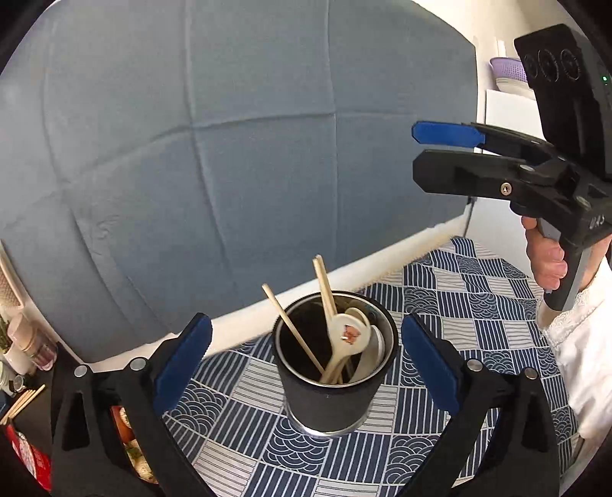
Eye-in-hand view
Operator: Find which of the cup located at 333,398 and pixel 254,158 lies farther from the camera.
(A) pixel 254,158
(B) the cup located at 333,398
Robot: A
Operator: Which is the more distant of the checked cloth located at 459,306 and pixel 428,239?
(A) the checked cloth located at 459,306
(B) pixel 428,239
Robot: B
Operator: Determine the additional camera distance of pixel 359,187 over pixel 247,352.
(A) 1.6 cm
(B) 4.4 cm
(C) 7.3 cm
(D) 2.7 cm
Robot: C
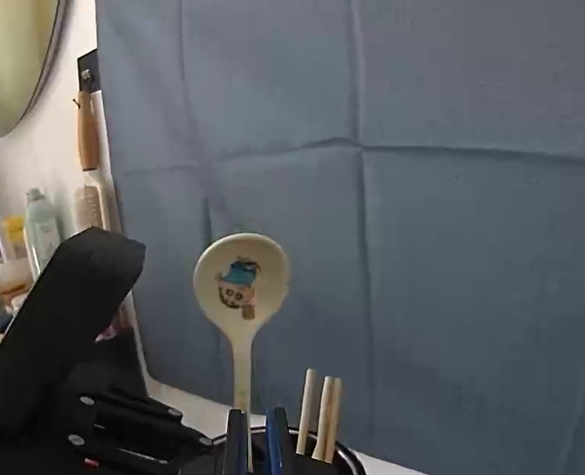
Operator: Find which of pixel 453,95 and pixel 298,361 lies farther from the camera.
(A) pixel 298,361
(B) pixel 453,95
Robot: A
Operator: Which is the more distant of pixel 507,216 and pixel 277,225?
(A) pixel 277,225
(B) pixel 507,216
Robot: A
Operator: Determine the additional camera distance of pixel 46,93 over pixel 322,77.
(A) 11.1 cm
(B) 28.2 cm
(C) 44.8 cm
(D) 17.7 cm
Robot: B
